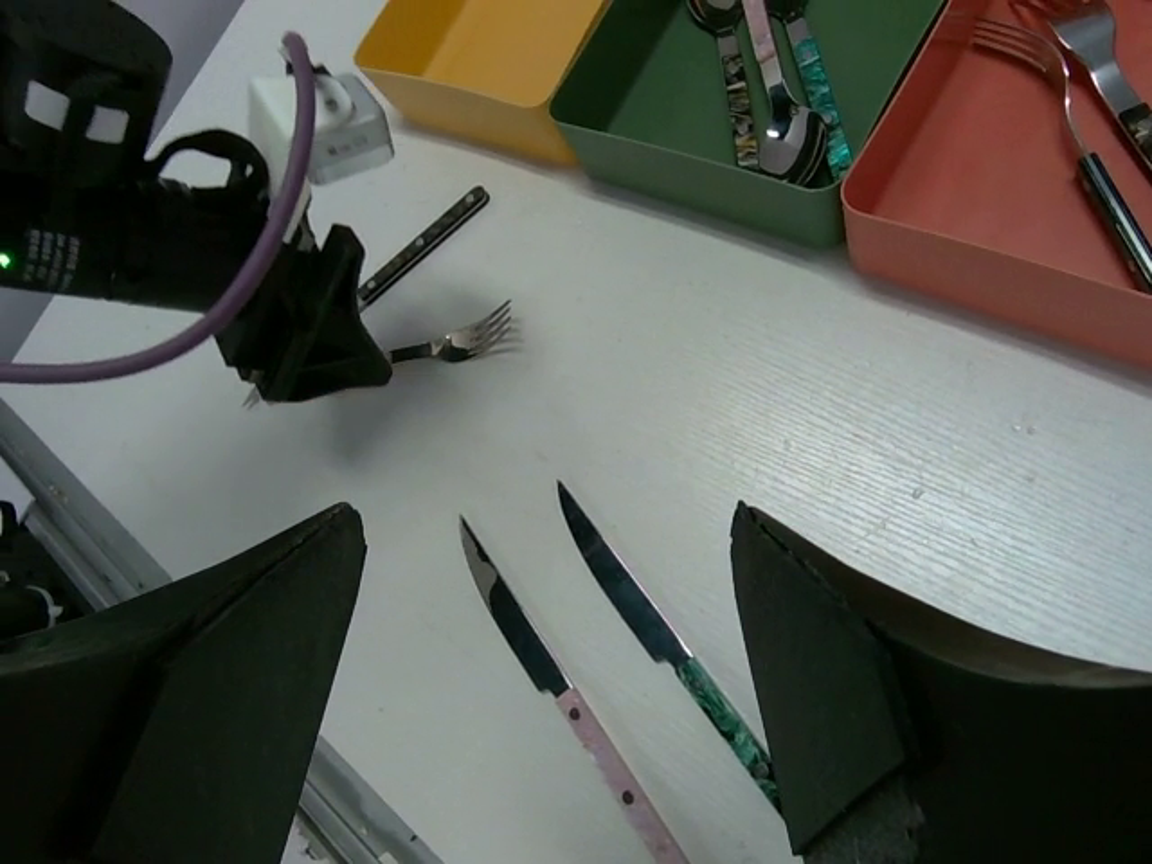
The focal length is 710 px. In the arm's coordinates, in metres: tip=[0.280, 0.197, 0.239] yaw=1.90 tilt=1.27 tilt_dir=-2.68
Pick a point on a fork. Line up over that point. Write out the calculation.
Fork: pixel (1086, 40)
Going straight down, the gripper lands at: (740, 625)
Gap right in the picture ~ 0.195 m
Gap up in the picture ~ 0.270 m
Picture right, in the arm's axes = (cos(yaw), sin(yaw)) = (cos(1.90), sin(1.90)) = (-0.323, 0.946)
Picture up, in the arm's axes = (-sin(yaw), cos(yaw)) = (-0.946, -0.323)
Move = gap right * picture right + gap up * picture up = 0.195 * (-0.323, 0.946) + 0.270 * (-0.946, -0.323) = (-0.318, 0.097) m
Target = tip + move = (0.280, 0.197) + (-0.318, 0.097) = (-0.038, 0.294) m
Length of the move = sqrt((-0.318)**2 + 0.097**2) = 0.332 m
Lined up before the move (within 0.02 m)? 0.332 >= 0.02, so no
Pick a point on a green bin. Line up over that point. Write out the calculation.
Green bin: pixel (641, 103)
Going straight down, the gripper lands at: (740, 625)
Gap right in the picture ~ -0.035 m
Gap up in the picture ~ 0.329 m
Picture right, in the arm's axes = (cos(yaw), sin(yaw)) = (cos(1.90), sin(1.90)) = (-0.323, 0.946)
Picture up, in the arm's axes = (-sin(yaw), cos(yaw)) = (-0.946, -0.323)
Move = gap right * picture right + gap up * picture up = -0.035 * (-0.323, 0.946) + 0.329 * (-0.946, -0.323) = (-0.300, -0.139) m
Target = tip + move = (0.280, 0.197) + (-0.300, -0.139) = (-0.020, 0.058) m
Length of the move = sqrt((-0.300)**2 + (-0.139)**2) = 0.331 m
Lined up before the move (within 0.02 m)? 0.331 >= 0.02, so no
